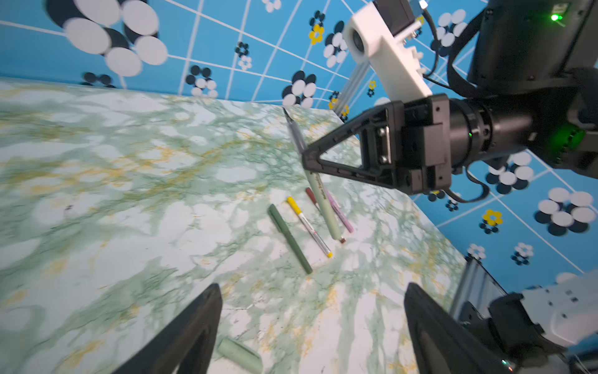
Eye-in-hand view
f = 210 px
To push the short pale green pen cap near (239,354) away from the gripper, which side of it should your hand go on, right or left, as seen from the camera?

Right

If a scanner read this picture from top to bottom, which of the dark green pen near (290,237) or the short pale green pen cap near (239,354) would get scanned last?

The short pale green pen cap

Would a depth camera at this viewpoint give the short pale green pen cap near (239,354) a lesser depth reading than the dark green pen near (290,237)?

Yes

